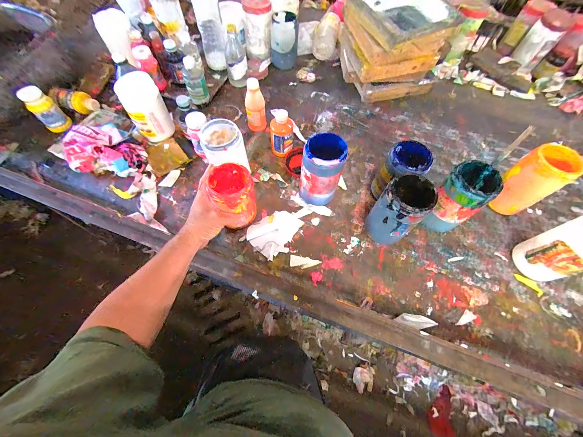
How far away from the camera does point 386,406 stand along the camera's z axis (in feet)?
4.164

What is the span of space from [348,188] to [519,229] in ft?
1.455

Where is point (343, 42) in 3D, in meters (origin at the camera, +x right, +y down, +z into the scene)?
(0.171, -0.577, 0.809)

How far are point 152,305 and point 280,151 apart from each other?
485mm

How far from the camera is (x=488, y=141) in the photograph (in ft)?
2.580

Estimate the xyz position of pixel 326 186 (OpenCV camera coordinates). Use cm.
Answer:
(8.1, -7.3, 56.3)

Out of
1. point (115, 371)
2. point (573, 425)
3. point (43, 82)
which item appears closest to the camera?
point (115, 371)

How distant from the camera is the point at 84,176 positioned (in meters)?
0.708

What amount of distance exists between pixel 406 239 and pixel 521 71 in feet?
3.032

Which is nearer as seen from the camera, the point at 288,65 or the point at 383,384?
the point at 288,65

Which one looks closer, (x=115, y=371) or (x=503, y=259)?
(x=115, y=371)

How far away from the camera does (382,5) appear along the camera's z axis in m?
0.788

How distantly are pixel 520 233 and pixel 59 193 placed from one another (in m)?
1.177

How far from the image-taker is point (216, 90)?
2.815 feet

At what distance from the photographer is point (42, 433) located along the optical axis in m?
0.169

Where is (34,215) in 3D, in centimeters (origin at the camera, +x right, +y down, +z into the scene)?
(-180.6, -2.3, 173.5)

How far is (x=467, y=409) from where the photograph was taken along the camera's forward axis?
125.5 cm

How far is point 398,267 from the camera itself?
0.572 meters

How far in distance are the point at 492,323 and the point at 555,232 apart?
235 mm

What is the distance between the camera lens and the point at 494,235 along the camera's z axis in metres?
0.622

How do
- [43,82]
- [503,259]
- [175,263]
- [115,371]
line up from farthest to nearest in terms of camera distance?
[43,82]
[503,259]
[175,263]
[115,371]

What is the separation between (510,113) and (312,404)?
108.7 cm

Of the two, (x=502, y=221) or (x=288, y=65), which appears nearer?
(x=502, y=221)
